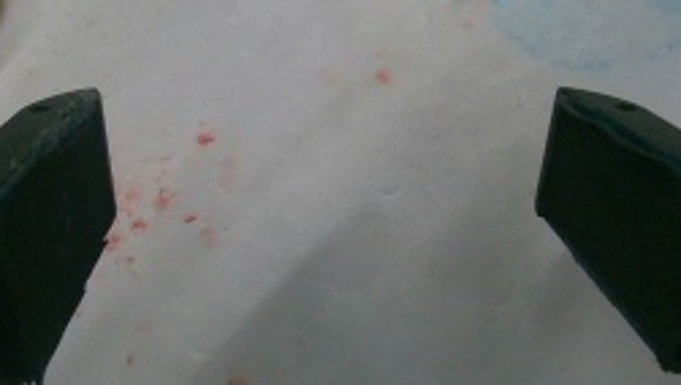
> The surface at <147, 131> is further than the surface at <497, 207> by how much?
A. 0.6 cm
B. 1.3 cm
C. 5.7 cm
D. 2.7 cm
D.
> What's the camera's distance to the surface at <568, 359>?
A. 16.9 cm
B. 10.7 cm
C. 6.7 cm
B.
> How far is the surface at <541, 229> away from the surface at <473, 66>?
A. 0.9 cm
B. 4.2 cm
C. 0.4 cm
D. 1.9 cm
B.
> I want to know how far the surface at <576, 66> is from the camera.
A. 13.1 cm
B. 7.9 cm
A.
